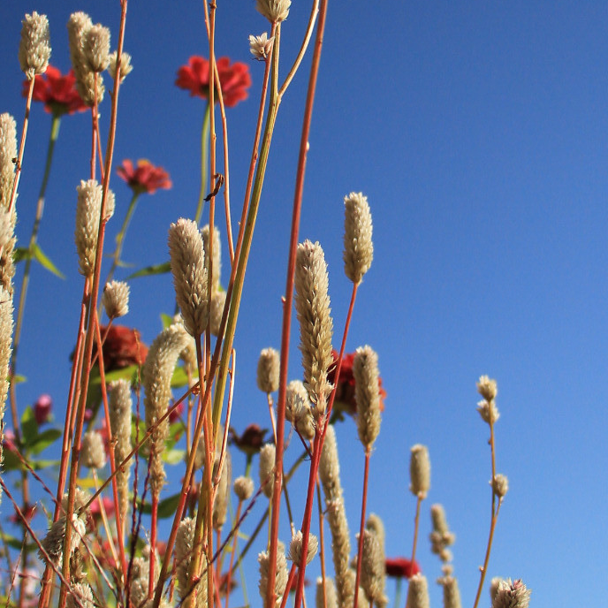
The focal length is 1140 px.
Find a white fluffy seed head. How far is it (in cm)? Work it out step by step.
Pixel: (315, 321)
Edge pixels: (309, 241), (318, 412)
Span in pixels = sqrt((318 - 309)^2 + (412 - 241)^2) = 171 px
Real span: about 6.0 cm
Distance from the camera = focal length * real span / span in pixels = 1140 * 6.0 / 171 = 40.0 cm
